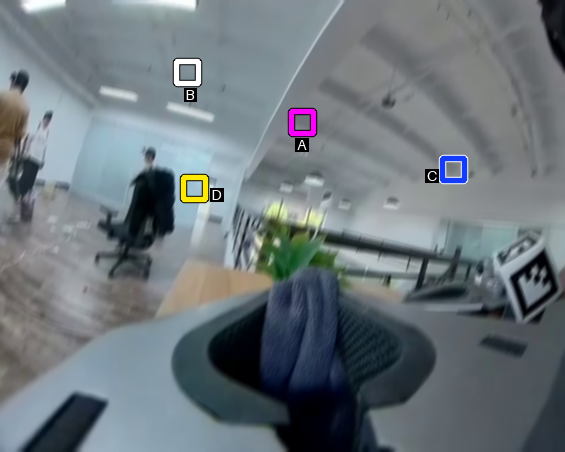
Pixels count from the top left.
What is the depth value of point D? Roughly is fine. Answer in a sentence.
The distance from the camera to point D is 15 feet.

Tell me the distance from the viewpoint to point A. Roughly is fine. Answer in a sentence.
The distance between the lens and point A is 13 feet.

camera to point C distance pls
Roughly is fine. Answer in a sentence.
Point C lies at roughly 13 feet from the camera.

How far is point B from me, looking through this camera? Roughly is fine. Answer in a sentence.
The camera is separated from point B by 10 feet.

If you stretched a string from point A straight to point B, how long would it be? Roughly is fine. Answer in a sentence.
The direct distance between point A and point B works out to 10 feet.

